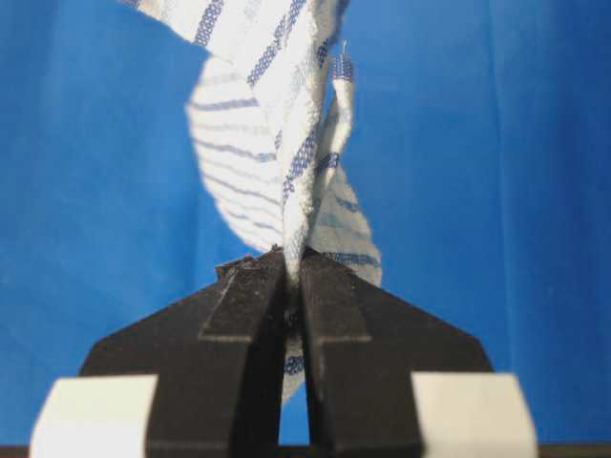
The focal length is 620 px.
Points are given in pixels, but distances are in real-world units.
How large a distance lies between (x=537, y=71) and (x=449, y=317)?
0.25m

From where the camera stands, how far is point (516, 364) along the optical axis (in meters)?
0.53

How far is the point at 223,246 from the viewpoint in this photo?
1.705ft

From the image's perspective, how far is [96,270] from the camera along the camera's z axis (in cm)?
50.3

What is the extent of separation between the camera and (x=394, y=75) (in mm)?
571

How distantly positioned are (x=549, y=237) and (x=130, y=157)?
0.38 m

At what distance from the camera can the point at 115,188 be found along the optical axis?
51.8 centimetres

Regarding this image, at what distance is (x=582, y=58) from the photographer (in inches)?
23.62

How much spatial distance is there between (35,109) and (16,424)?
0.26 m

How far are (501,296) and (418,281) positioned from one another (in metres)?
0.07

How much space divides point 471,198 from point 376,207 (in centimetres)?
8.8

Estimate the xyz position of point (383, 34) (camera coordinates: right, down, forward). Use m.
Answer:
(0.076, -0.190, 0.579)

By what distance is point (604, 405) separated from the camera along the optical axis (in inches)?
20.85

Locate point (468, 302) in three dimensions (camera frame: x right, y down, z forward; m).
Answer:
(0.145, 0.057, 0.540)

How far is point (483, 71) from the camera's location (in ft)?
1.92

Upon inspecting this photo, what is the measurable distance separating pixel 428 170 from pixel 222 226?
0.19m

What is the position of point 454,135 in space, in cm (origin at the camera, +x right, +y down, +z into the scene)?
(14.0, -9.3, 56.8)

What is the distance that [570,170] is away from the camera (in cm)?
57.3
